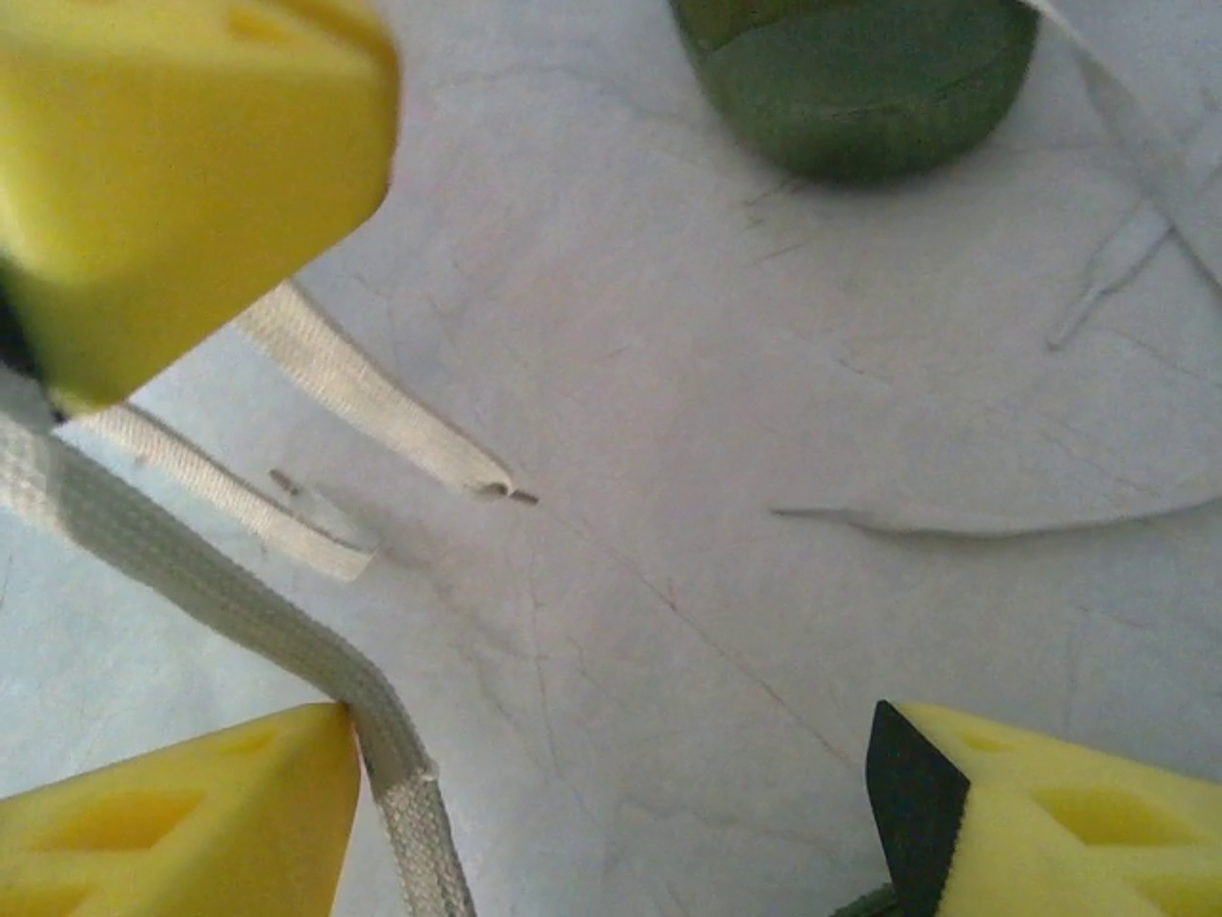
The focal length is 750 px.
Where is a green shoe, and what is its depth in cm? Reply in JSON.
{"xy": [850, 90], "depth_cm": 19.5}
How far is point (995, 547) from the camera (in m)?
0.171
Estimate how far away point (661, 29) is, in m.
0.290
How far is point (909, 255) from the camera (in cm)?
21.0
